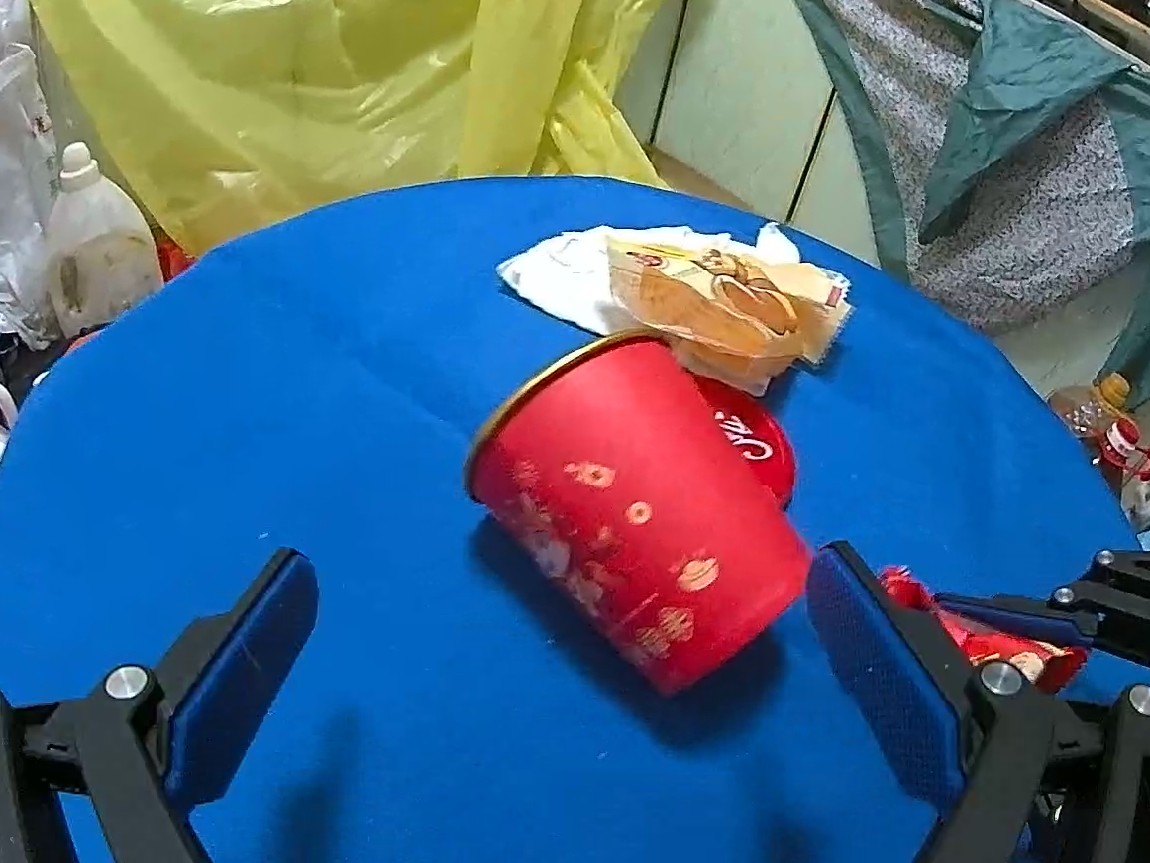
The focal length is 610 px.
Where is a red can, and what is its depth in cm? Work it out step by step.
Position in the image: (605, 464)
Opposite edges: (561, 586), (723, 432)
Apparent size = sqrt((723 - 561)^2 + (586 - 432)^2) = 224 px
Real size: about 5.4 cm
Distance from the camera = focal length * real size / apparent size = 610 * 5.4 / 224 = 14.7 cm
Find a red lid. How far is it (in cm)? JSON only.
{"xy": [743, 419], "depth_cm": 22.3}
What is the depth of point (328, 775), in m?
0.117
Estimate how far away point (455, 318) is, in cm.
24.9
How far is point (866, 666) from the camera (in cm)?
8.3
